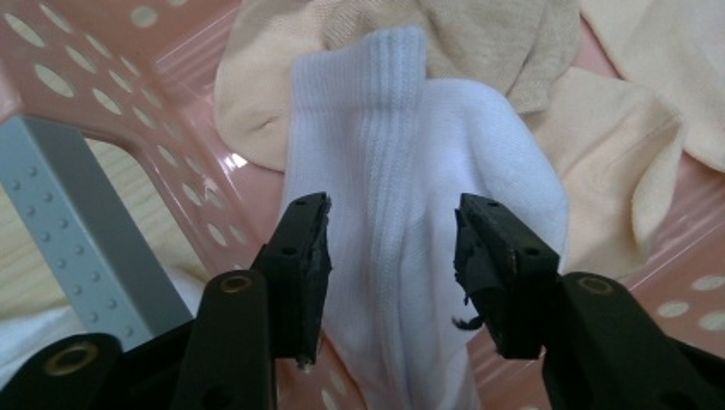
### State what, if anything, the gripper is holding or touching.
Nothing clearly held; its jaws are open around a white sock

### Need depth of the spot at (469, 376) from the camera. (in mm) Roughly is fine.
128 mm

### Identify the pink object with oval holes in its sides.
It is a plastic basket.

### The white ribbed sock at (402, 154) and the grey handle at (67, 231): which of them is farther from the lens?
the white ribbed sock

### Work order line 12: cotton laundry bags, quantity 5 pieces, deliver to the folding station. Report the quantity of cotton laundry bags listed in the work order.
5 pieces

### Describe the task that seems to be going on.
The gripper seems to be picking up or placing a sock in a laundry basket.

